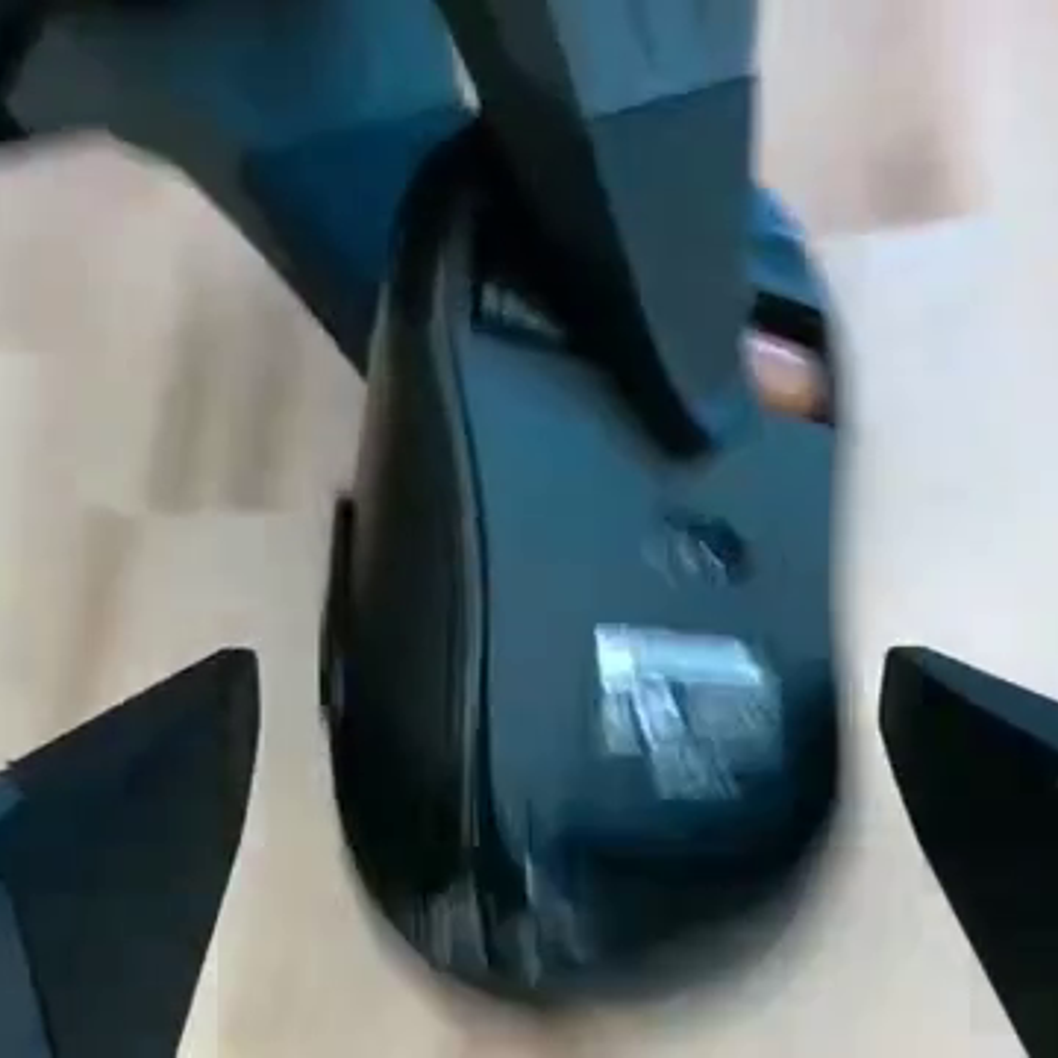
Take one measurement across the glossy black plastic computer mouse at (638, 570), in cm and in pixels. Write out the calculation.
True size: about 5.7 cm
Edges: (333, 570), (827, 570)
Size in pixels = 827 - 333 = 494 px
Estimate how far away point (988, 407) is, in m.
0.16
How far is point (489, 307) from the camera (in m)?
0.10
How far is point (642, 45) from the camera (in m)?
0.09
